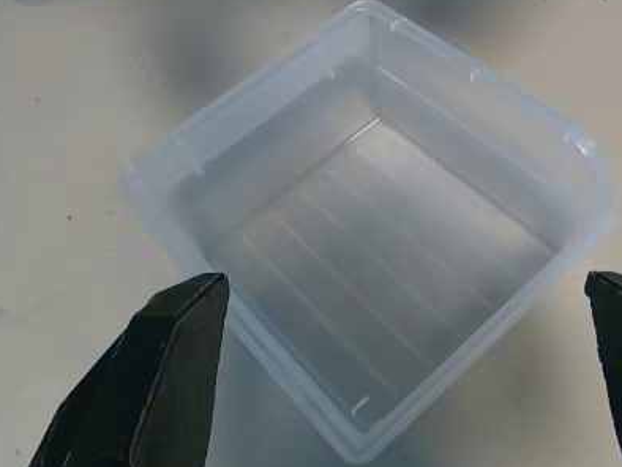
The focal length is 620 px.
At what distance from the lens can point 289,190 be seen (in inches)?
8.65

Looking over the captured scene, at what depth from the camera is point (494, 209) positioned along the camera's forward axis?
19.6cm

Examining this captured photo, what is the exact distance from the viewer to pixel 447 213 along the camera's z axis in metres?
0.199

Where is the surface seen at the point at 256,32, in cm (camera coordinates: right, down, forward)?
(-2.3, -8.7, 27.4)

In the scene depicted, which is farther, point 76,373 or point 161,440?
point 76,373

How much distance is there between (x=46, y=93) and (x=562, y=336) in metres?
0.233

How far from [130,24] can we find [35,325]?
0.509 feet

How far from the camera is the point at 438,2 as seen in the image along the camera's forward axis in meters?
0.262

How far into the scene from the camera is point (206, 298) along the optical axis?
0.114m

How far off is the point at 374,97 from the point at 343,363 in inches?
4.03

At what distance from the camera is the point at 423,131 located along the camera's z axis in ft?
0.706

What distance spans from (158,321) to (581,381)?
11.7 cm

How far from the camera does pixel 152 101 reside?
0.856ft

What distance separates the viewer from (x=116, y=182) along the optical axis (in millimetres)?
238

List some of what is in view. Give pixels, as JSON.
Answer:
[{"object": "clear box", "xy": [370, 218]}]

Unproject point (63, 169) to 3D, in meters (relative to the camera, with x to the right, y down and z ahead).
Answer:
(-0.095, -0.025, 0.248)

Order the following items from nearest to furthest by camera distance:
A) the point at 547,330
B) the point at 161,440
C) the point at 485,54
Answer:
1. the point at 161,440
2. the point at 547,330
3. the point at 485,54

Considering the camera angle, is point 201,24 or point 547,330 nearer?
point 547,330
